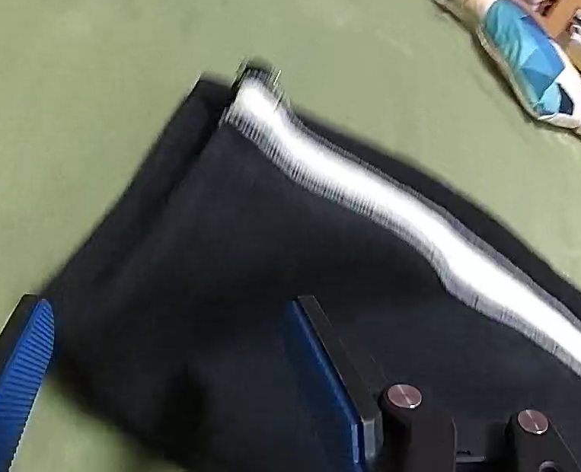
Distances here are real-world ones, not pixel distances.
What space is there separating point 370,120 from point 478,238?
0.141 metres

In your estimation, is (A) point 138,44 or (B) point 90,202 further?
(A) point 138,44

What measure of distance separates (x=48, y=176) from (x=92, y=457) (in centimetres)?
12.4

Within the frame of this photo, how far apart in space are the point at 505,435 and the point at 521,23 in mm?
838

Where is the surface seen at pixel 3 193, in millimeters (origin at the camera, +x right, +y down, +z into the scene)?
(-119, -16, 169)

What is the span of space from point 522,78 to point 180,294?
27.57 inches

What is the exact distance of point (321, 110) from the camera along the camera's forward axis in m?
0.359

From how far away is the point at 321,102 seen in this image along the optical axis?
1.201 ft

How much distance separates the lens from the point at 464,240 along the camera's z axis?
11.80 inches

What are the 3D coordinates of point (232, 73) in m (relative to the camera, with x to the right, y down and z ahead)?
(-0.040, -0.119, 0.328)

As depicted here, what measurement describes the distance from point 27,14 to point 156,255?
20.5 cm

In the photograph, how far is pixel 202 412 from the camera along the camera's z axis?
6.13 inches

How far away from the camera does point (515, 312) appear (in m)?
0.297

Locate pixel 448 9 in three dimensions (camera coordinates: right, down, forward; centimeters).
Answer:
(33.5, -42.1, 80.9)

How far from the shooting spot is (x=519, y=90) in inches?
26.19

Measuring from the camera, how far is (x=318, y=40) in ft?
1.454

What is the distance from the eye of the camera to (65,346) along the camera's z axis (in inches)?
5.65

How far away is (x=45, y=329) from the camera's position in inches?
4.16

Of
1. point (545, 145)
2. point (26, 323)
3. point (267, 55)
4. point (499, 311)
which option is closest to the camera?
point (26, 323)

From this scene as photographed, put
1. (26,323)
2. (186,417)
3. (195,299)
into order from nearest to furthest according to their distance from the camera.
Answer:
(26,323) < (186,417) < (195,299)

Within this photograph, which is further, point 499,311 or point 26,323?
point 499,311

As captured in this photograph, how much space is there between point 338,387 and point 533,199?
0.487 m

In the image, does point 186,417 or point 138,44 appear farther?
point 138,44
